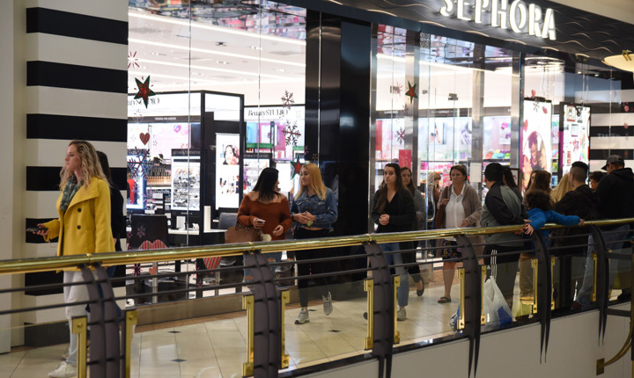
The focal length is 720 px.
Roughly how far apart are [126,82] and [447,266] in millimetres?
3203

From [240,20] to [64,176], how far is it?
3.38 m

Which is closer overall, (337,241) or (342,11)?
(337,241)

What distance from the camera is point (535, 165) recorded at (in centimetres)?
1195

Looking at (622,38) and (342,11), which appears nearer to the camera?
(342,11)

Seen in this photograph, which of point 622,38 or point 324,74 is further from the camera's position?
point 622,38

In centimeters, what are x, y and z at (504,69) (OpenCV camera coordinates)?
(297, -190, 1141)

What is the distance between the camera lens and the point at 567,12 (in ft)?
36.2

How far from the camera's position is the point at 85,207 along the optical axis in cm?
468

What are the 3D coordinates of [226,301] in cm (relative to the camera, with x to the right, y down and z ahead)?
(-45, 57, 364)

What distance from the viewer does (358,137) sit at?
8.42m

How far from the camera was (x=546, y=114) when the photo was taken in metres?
12.1

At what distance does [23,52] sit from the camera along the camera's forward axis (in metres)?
5.71

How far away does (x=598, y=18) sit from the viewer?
38.1 ft

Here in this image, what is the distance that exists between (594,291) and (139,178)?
4320 mm

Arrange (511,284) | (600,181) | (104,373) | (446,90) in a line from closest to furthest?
1. (104,373)
2. (511,284)
3. (600,181)
4. (446,90)

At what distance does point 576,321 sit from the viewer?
6.11 metres

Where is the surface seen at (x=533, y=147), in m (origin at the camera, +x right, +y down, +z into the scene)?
(3.55, -0.69, 11.87)

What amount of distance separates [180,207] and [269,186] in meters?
1.36

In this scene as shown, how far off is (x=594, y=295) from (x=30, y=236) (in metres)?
4.85

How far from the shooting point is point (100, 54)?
609cm

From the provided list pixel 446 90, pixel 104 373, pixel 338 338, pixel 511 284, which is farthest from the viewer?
pixel 446 90

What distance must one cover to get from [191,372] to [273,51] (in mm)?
5172
